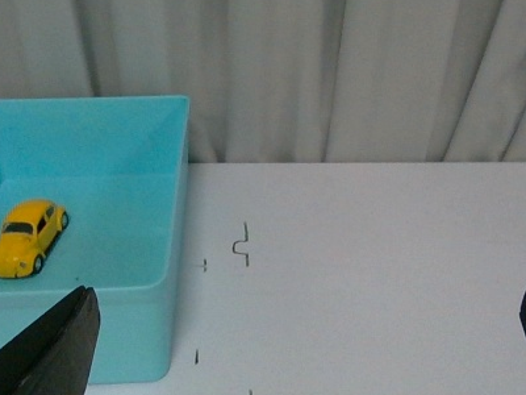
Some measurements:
Question: The camera defines the axes x right, y down, z forward. What's the position of the toy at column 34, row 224 relative to it in inches?
Answer: (-7.8, 1.6, 18.6)

